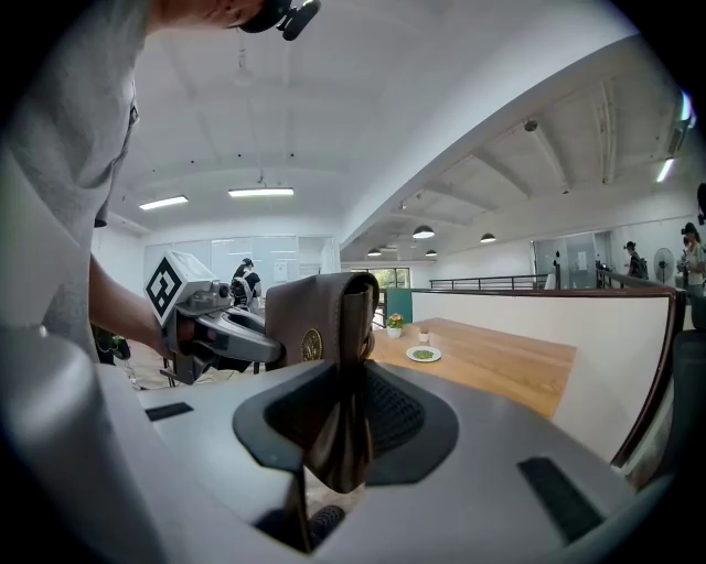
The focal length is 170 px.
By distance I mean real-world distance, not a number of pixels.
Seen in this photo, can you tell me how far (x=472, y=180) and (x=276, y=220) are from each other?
522.9 centimetres

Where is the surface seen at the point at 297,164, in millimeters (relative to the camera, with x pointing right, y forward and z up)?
(-1240, 3090, 2501)

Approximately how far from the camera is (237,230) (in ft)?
12.124

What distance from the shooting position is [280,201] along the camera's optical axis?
3.919m

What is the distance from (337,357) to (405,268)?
668.9 centimetres

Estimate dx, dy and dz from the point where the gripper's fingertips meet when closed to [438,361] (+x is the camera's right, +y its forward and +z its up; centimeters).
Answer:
(36.4, 51.6, -29.7)

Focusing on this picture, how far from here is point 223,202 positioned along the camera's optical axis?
353.8 cm

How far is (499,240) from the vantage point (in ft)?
15.031

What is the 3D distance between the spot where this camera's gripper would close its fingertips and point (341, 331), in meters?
0.019

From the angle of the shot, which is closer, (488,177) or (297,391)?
(297,391)

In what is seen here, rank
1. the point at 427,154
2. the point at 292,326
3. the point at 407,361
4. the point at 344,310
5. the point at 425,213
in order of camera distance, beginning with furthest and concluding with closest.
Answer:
1. the point at 425,213
2. the point at 427,154
3. the point at 407,361
4. the point at 292,326
5. the point at 344,310

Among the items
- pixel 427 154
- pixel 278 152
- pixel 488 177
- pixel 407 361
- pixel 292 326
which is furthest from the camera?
pixel 488 177

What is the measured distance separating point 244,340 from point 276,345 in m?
0.034

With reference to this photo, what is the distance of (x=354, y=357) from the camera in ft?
0.338

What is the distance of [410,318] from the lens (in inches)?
68.37

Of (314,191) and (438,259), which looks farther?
(438,259)

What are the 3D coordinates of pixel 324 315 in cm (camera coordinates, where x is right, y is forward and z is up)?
(-2.1, 11.8, -2.6)

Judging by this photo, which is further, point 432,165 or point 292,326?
point 432,165

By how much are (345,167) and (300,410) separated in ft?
13.579

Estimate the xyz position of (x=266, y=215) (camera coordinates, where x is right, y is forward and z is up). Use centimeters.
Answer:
(-228.4, 387.4, 167.5)

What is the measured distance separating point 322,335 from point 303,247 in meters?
4.625

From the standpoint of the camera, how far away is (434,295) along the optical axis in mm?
1383

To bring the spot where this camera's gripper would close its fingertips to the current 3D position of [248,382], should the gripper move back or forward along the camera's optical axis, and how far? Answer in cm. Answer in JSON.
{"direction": "back", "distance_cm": 4.2}

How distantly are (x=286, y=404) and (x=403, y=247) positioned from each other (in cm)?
672.0

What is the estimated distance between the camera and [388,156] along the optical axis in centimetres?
193.6

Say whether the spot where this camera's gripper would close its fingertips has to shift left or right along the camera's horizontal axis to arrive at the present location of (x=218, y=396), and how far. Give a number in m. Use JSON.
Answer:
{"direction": "left", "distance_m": 0.048}

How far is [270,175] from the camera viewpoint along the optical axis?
327.1cm
